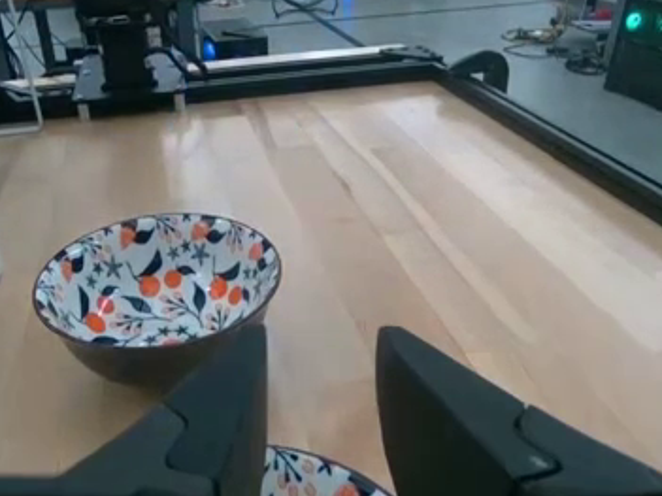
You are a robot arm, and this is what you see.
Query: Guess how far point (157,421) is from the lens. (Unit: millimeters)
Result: 68
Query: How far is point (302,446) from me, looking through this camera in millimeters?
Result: 275
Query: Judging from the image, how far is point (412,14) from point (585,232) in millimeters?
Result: 3498
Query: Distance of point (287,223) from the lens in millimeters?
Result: 476
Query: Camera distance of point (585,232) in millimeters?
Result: 468
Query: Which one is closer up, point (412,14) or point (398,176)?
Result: point (398,176)
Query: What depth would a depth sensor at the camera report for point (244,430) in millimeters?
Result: 72
